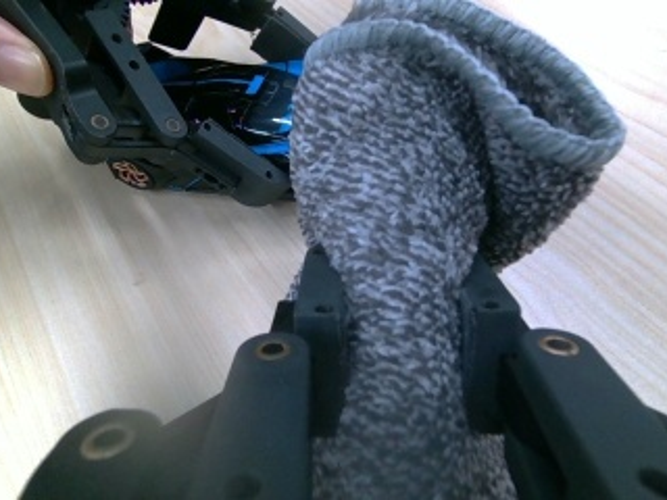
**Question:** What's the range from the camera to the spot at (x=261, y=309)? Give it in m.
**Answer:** 0.176

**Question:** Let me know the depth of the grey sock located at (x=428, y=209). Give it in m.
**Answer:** 0.083

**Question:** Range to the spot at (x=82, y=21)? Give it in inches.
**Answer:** 5.9

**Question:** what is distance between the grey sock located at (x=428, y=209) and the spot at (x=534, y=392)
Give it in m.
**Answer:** 0.036

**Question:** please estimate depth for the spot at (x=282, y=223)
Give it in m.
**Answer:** 0.194

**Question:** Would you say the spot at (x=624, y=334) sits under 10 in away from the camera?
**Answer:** yes

